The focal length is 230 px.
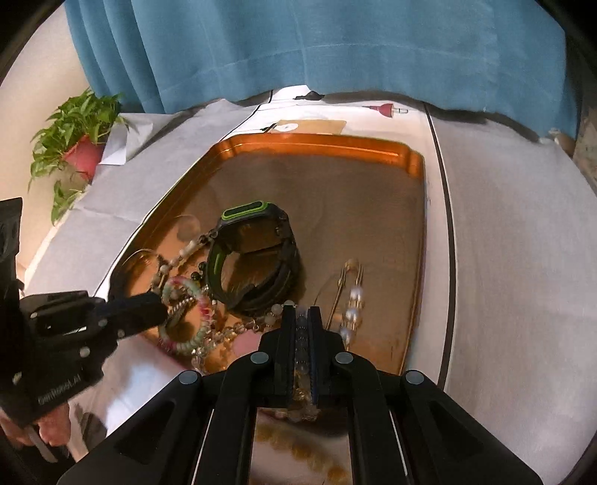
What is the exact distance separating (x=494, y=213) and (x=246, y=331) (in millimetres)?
223

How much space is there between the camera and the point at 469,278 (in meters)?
0.123

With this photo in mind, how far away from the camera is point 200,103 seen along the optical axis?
48.0 cm

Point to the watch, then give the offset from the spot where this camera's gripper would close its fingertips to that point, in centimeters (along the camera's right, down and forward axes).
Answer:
(254,257), offset (-3.4, -3.2, 3.9)

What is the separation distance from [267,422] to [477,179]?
0.273m

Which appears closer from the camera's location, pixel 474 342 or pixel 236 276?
pixel 474 342

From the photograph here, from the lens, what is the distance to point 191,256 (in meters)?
0.180

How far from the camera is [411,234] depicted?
6.07 inches

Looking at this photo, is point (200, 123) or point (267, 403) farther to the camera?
point (200, 123)

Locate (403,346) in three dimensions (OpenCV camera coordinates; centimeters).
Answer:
(5.7, 5.2, 10.9)

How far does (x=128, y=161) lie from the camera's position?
17.19 inches

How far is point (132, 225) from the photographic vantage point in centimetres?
24.1

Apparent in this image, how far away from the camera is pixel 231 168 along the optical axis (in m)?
0.263

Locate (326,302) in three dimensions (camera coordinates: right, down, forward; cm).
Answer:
(1.7, 3.1, 13.8)

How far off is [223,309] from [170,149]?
0.404 m

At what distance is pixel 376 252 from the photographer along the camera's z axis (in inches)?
6.01

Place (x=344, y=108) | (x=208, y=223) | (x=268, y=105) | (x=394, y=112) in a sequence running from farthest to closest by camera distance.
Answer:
(x=268, y=105), (x=344, y=108), (x=394, y=112), (x=208, y=223)

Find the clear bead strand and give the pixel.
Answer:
(300, 336)

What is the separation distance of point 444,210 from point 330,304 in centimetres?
12.4
